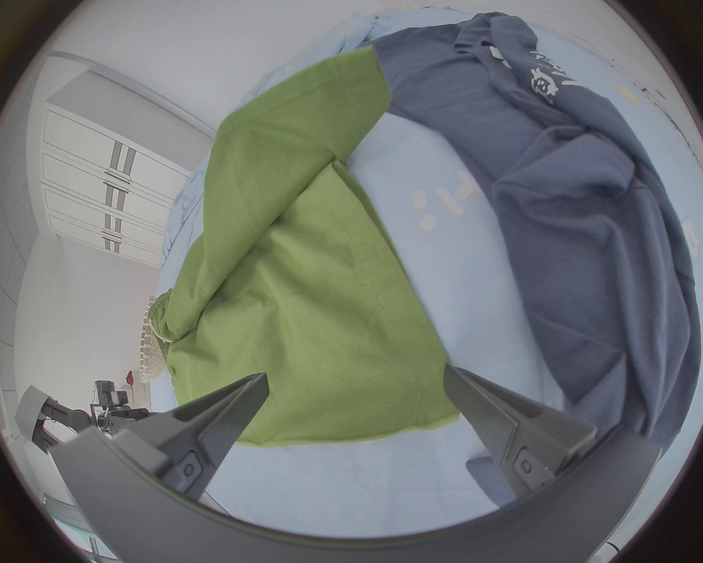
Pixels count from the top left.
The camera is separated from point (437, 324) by 10cm.
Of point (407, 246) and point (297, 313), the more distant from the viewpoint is point (297, 313).
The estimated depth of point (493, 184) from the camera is 8cm.
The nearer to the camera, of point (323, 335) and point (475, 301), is point (475, 301).
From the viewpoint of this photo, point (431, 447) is 8cm away.
